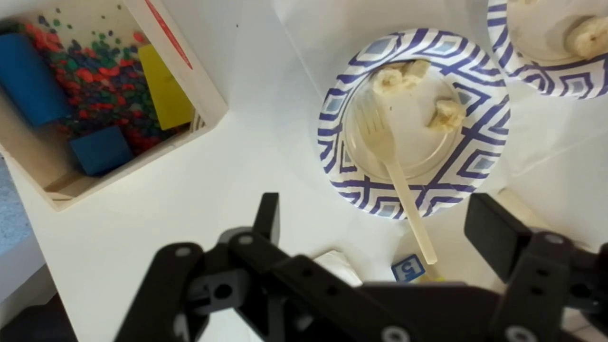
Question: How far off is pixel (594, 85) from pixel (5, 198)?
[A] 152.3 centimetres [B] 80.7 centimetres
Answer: [A]

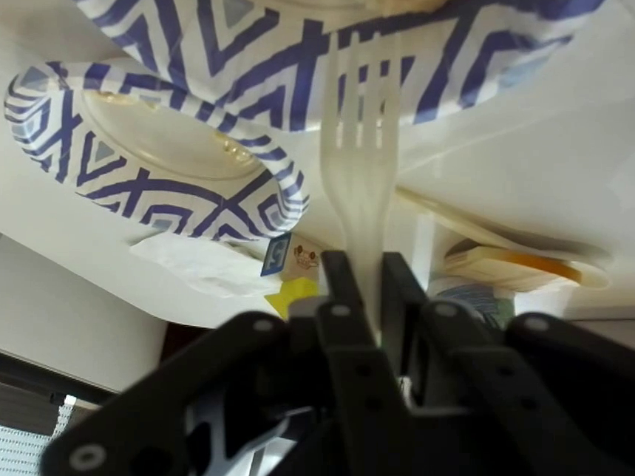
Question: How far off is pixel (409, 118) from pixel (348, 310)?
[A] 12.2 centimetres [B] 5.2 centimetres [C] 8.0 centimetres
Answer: [C]

